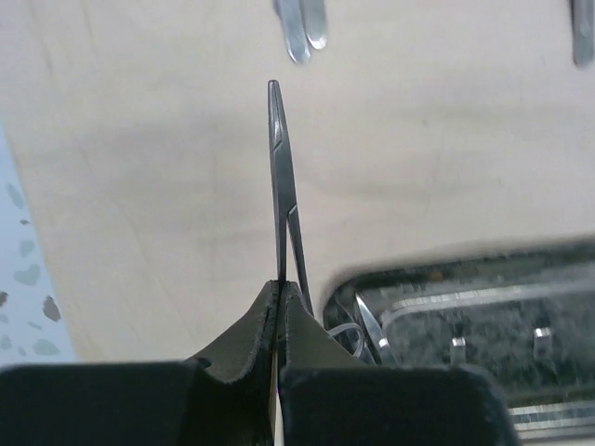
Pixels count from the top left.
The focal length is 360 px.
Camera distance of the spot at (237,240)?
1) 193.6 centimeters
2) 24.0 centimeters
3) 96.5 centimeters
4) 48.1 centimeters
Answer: 2
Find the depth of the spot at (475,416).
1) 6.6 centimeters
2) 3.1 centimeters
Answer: 2
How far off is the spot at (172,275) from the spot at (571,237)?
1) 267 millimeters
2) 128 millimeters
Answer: 1
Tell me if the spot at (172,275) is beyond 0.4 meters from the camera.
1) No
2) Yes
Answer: 1
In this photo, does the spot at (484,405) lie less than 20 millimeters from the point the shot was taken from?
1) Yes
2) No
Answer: 2
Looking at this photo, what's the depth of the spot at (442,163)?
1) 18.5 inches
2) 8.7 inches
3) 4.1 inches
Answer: 2
